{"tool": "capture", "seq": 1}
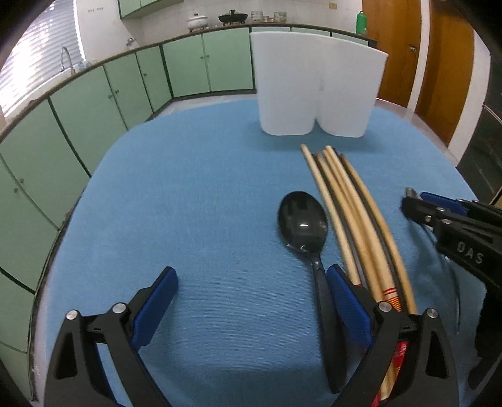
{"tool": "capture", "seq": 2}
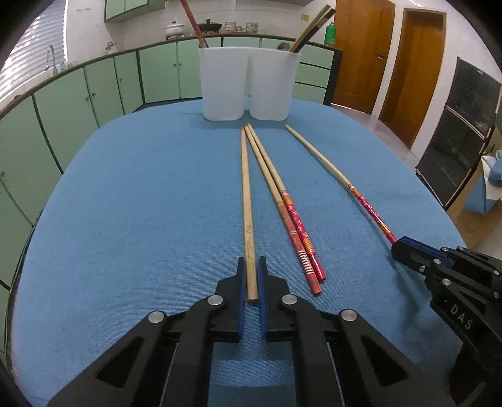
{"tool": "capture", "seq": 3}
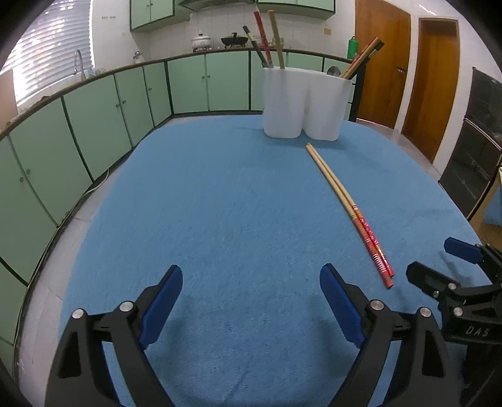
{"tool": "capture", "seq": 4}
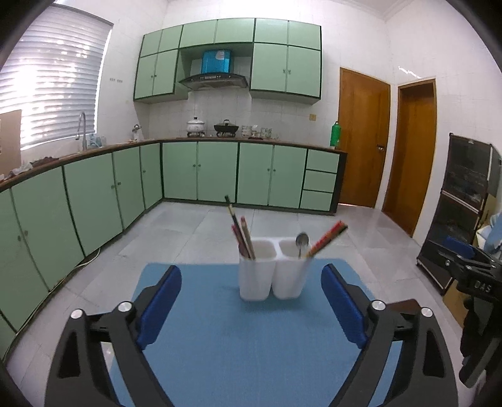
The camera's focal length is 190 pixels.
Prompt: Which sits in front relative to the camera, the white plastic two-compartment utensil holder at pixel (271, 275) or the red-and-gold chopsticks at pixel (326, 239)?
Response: Depth-wise, of the white plastic two-compartment utensil holder at pixel (271, 275) and the red-and-gold chopsticks at pixel (326, 239), the nearer is the red-and-gold chopsticks.

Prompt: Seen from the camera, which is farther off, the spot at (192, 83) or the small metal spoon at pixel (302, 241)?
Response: Of the spot at (192, 83) and the small metal spoon at pixel (302, 241), the one farther from the camera is the spot at (192, 83).

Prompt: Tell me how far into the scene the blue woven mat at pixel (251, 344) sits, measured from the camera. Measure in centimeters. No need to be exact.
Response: In camera coordinates, the blue woven mat at pixel (251, 344) has a depth of 29 cm.

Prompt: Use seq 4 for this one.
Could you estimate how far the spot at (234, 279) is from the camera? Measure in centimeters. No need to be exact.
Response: Looking through the camera, the spot at (234, 279) is about 45 cm away.

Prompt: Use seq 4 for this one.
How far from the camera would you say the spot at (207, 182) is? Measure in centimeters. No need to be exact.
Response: The camera's distance to the spot at (207, 182) comes out to 215 cm.

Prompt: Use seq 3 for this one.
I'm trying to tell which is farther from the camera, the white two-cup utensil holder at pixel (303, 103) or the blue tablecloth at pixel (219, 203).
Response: Given the white two-cup utensil holder at pixel (303, 103) and the blue tablecloth at pixel (219, 203), the farther one from the lens is the white two-cup utensil holder.

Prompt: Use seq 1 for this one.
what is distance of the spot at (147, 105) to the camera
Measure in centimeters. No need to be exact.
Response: Seen from the camera, the spot at (147, 105) lies at a depth of 139 cm.

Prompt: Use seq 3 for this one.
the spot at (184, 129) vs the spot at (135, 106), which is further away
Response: Comparing the spot at (135, 106) and the spot at (184, 129), the more distant object is the spot at (135, 106).

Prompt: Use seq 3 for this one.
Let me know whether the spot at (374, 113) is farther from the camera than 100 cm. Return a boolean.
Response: True

